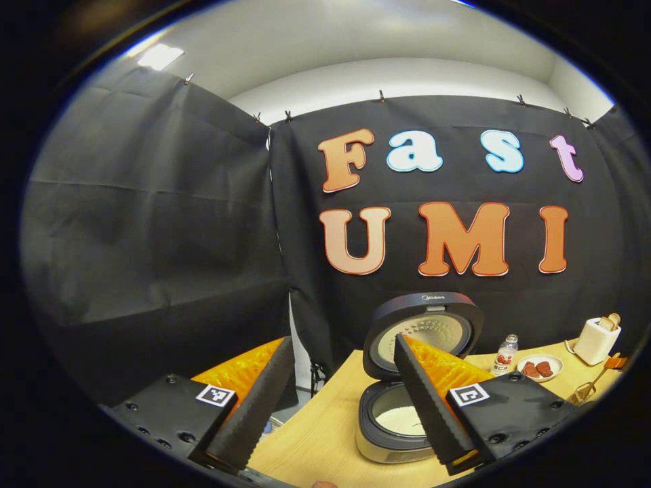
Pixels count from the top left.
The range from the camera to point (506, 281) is 58.5 cm.
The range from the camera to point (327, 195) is 86.4 cm.
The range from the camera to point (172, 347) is 46.5 cm.
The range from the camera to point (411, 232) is 73.3 cm.
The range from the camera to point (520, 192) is 54.8 cm.
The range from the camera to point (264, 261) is 90.2 cm.
